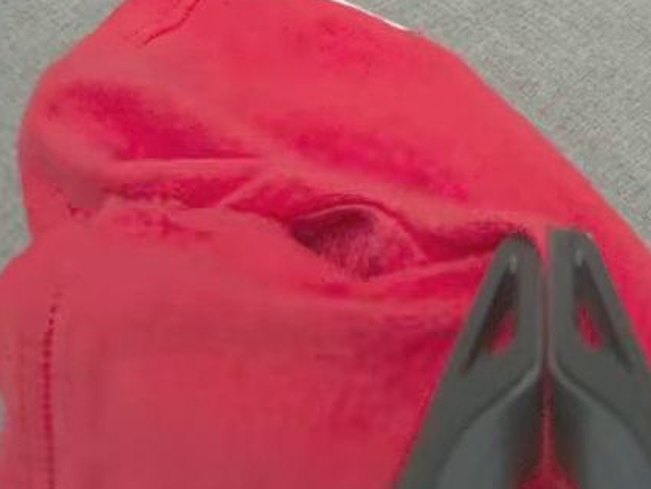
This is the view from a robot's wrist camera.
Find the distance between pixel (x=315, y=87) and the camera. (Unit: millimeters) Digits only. 209
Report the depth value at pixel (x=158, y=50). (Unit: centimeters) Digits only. 22.8
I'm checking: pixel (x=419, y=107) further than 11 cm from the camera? yes
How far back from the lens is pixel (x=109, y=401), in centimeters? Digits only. 15.9
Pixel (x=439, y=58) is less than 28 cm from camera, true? yes
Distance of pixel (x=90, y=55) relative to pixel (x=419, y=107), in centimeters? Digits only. 9.1
